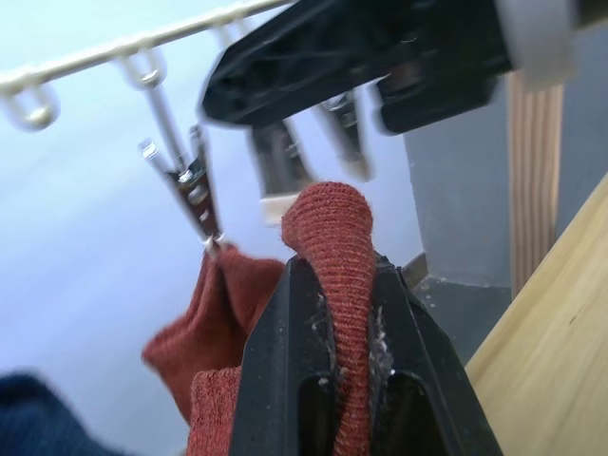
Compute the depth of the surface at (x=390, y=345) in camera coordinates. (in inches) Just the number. 2.3
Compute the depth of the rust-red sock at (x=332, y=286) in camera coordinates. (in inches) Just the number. 2.7
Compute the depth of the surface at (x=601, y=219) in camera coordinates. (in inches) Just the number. 12.8
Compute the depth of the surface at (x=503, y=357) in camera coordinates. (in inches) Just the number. 11.4
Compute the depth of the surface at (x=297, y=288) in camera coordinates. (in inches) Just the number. 2.8
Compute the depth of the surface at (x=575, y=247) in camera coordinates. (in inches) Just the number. 12.9
